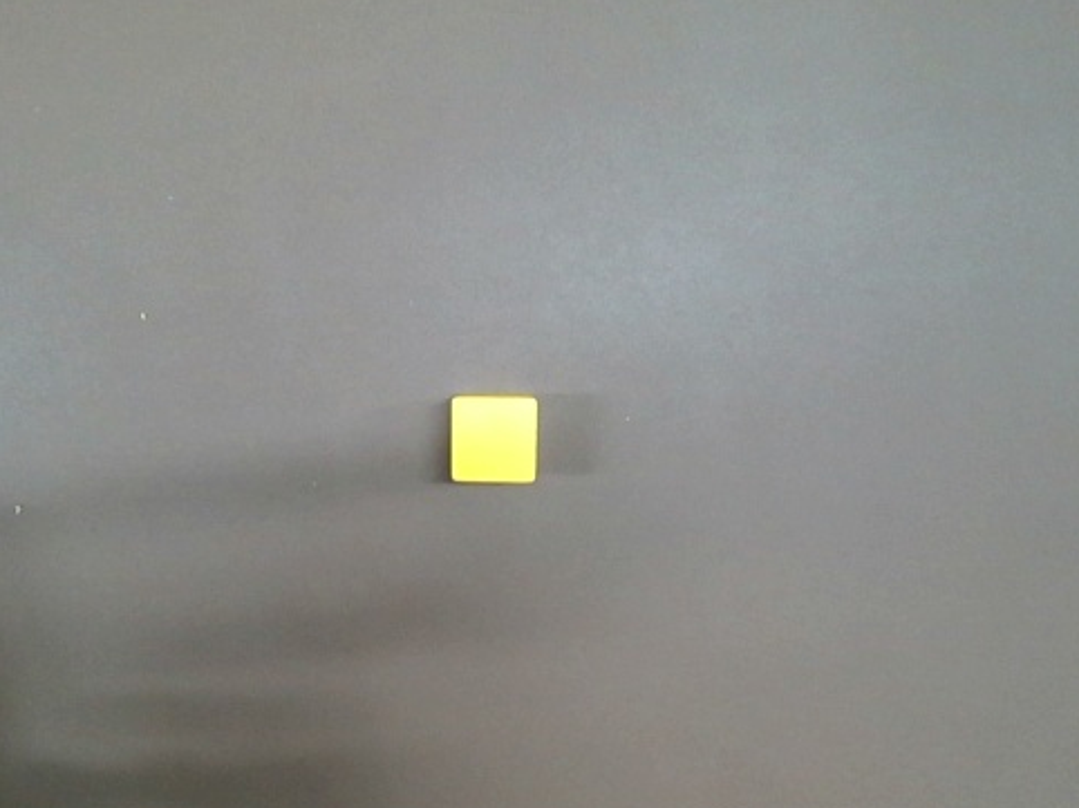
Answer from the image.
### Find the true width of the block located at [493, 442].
5.3 cm

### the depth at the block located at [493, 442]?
51.6 cm

